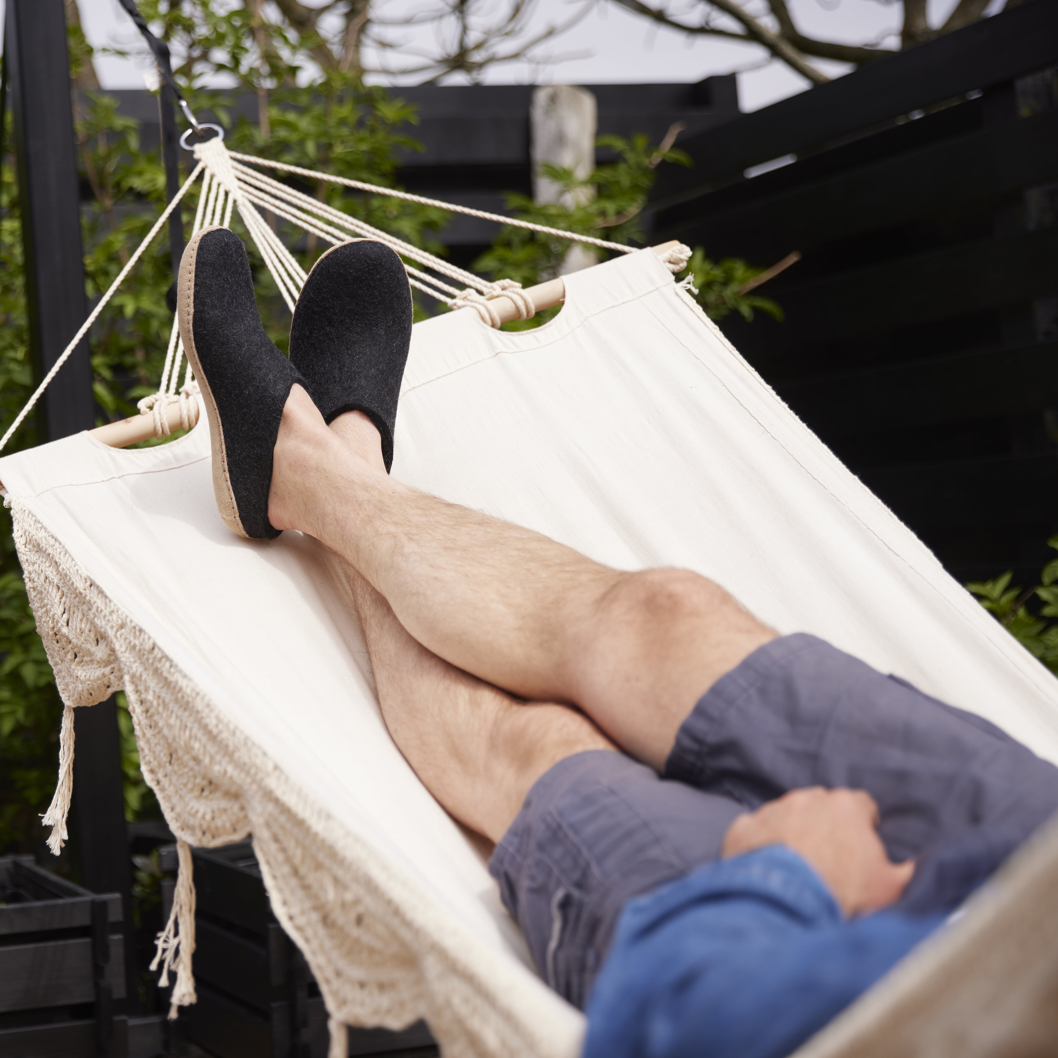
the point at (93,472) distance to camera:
1.5 metres.
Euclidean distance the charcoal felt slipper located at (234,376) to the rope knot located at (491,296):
0.4 metres.
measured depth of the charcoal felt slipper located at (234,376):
1.4 metres.
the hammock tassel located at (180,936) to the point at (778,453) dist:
0.7 metres.
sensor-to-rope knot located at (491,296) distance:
1.7 metres.
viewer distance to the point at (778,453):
1.5 metres.
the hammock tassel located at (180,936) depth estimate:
1.2 metres.
